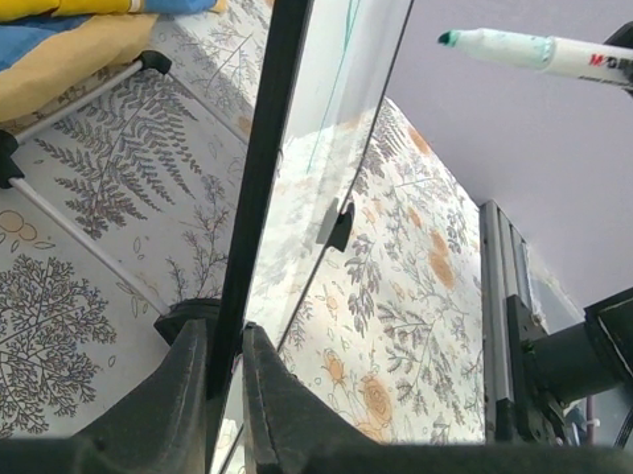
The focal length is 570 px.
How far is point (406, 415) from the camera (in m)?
0.36
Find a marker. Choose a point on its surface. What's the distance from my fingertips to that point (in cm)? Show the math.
Where the fingertips would meet: pixel (228, 335), depth ≈ 14.9 cm
Marker: pixel (558, 56), depth ≈ 15.9 cm
Forward = object depth - fingertip depth = 15.9 - 14.9 = 1.0 cm
Right of the fingertips ≈ 9.3 cm
Down from the fingertips ≈ -7.7 cm
Total distance = sqrt(forward^2 + right^2 + down^2) = sqrt(1.0^2 + 9.3^2 + (-7.7)^2) = 12.1 cm
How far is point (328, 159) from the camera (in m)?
0.20
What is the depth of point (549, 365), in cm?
51.0
